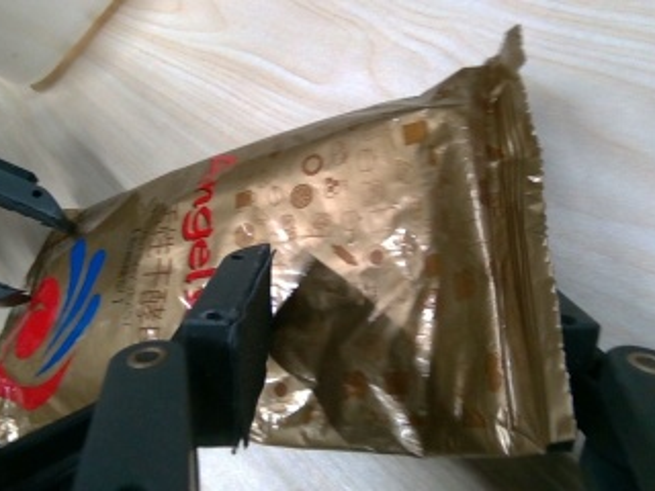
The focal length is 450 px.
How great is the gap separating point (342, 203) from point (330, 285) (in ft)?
0.07

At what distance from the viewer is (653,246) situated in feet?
0.34

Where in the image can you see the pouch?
[373, 254]

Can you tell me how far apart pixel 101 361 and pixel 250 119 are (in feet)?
0.34

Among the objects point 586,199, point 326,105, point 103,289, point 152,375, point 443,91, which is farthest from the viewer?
point 326,105

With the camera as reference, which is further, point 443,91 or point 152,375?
point 443,91

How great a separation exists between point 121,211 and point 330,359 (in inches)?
3.63

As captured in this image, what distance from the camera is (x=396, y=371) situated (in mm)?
92

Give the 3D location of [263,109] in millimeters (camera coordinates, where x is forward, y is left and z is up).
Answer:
(175, 25, 54)

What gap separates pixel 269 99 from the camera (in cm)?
17.6

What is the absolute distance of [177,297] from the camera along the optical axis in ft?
0.39

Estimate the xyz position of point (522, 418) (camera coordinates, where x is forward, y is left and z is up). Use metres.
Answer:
(0.069, -0.030, -0.027)

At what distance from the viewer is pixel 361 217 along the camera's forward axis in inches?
4.11

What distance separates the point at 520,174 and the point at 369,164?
3.4 centimetres

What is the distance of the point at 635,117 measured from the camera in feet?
0.38

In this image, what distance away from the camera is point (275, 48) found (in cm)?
18.6

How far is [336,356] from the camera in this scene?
3.78 inches

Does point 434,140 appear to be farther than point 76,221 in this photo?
No
